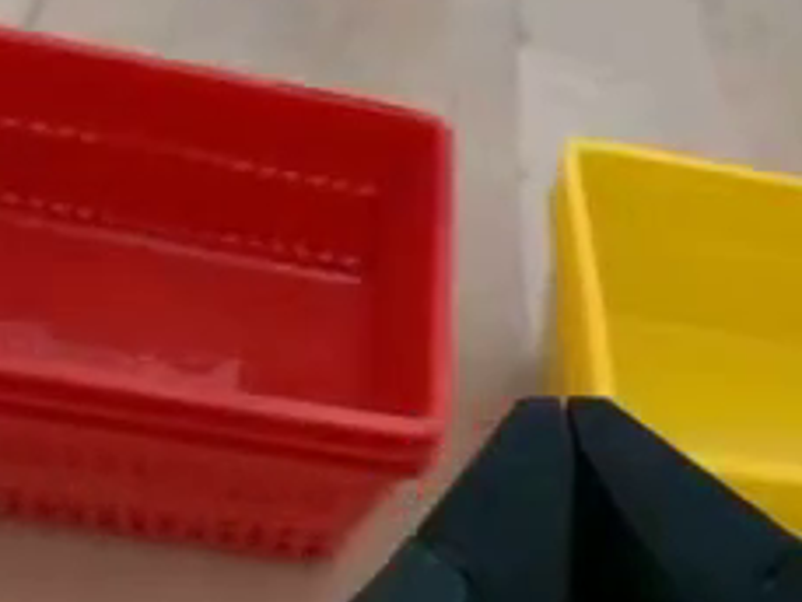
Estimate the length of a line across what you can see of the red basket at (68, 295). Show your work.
Actual size ~ 11.9 cm
Edges: (32, 516), (117, 54)
Size in pixels = sqrt((117 - 32)**2 + (516 - 54)**2) = 470 px
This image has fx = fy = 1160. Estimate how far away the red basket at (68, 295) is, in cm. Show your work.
Depth = focal length * actual size / size in pixels = 1160 * 11.9 / 470 = 29.4 cm
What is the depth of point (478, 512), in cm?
8.0
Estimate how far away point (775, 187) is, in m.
0.32
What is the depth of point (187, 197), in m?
0.32
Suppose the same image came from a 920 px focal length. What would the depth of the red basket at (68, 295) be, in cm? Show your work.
Depth = focal length * actual size / size in pixels = 920 * 11.9 / 470 = 23.3 cm
